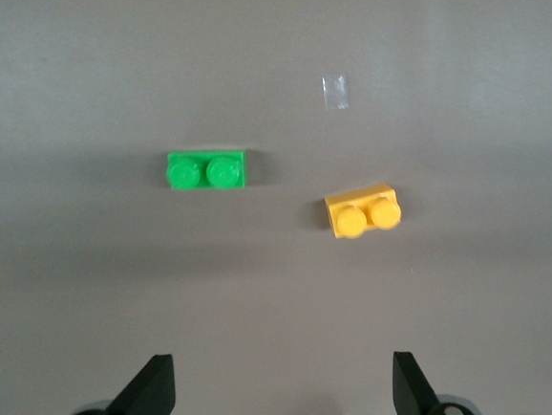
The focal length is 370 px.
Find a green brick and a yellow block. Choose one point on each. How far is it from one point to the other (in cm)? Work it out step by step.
Green brick: at (198, 168), depth ~ 30.3 cm
Yellow block: at (368, 208), depth ~ 33.8 cm
Difference in the image plane ~ 14.8 cm
Depth difference = 33.8 - 30.3 = 3.5 cm
Total distance = sqrt(difference in the image plane**2 + depth difference**2) = sqrt(14.8**2 + 3.5**2) = 15.2 cm
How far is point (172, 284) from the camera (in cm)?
37.6
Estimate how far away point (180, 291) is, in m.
0.378
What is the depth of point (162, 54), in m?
0.320
